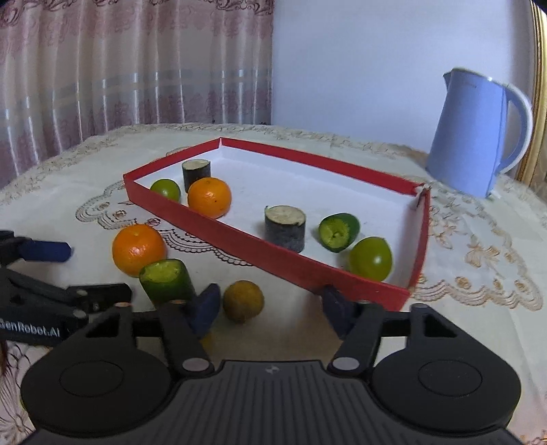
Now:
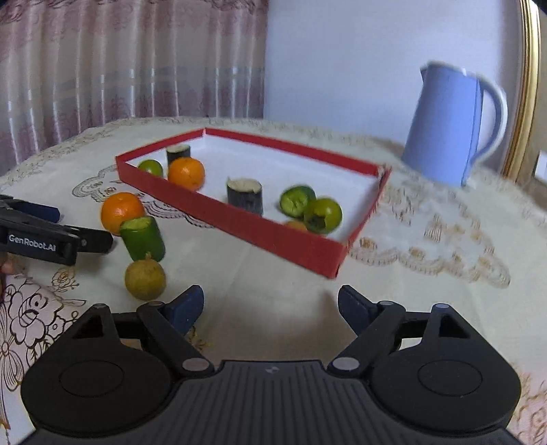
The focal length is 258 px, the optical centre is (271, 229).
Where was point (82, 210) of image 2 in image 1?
[89, 240]
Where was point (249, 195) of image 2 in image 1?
[293, 228]
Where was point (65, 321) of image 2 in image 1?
hidden
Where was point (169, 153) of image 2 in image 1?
[186, 170]
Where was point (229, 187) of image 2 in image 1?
[268, 218]
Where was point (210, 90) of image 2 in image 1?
[216, 94]
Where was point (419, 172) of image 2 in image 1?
[445, 184]
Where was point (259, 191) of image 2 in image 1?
[303, 222]
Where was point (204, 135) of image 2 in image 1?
[220, 146]
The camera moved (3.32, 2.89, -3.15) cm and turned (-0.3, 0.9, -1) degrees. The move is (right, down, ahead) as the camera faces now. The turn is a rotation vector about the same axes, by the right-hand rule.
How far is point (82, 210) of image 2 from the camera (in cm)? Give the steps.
Same point in image 1: (89, 240)
Lens distortion: too large to triangulate
Depth by eye: about 24.6 cm
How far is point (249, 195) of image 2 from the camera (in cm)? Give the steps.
Same point in image 1: (293, 228)
Lens distortion: small
Corrected for the turn = (293, 228) rotated by (0.3, -0.9, 1) degrees = (289, 227)
Parallax in x = 289 - 249 = 40 px
Pixels from centre = 289 - 271 = 18 px
Depth = (focal length * move right - pixels from centre * move ahead) / parallax = (258 * 3.32 - 18 * (-3.15)) / 40 = (856.56 - (-56.7)) / 40 = 913.26 / 40 = 22.8 cm
